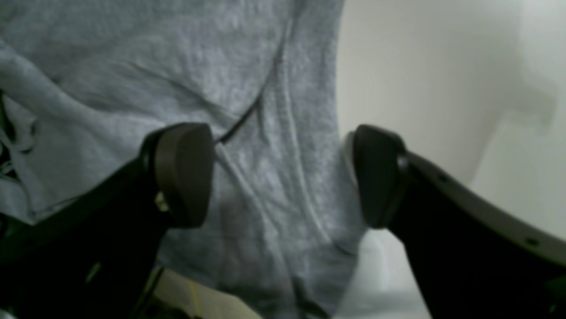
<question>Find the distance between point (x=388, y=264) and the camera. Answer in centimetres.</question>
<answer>13.7 cm</answer>
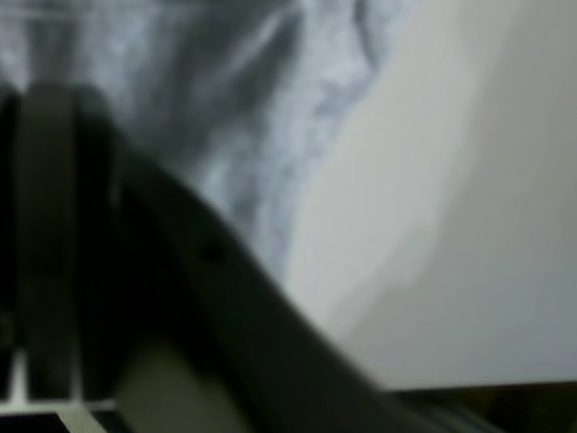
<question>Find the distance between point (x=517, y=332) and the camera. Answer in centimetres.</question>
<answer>27.3 cm</answer>
